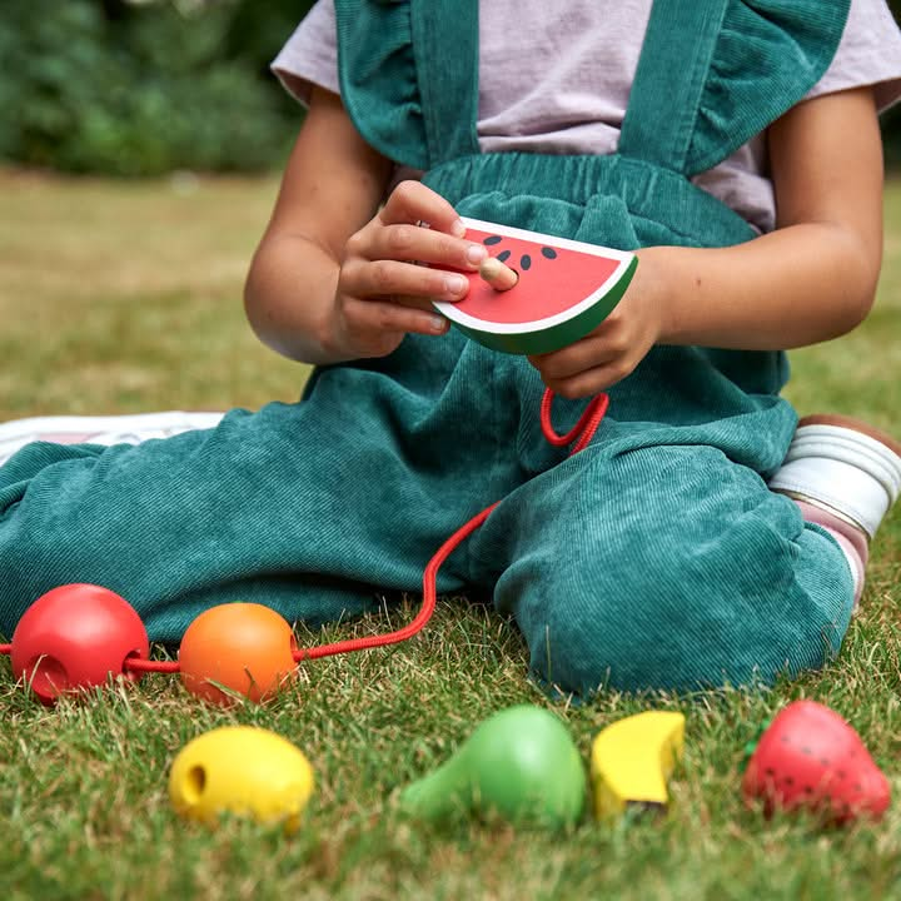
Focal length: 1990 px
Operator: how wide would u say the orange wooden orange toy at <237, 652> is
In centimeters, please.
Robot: ~4.9 centimeters
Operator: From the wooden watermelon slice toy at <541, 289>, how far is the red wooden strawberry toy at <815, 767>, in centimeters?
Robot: ~23.0 centimeters
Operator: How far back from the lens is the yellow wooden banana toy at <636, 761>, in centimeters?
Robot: ~71.7 centimeters
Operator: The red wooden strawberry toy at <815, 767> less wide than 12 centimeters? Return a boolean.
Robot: True
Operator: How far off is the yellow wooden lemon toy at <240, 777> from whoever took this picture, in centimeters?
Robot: ~70.3 centimeters
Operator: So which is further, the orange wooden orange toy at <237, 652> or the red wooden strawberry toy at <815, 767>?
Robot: The orange wooden orange toy
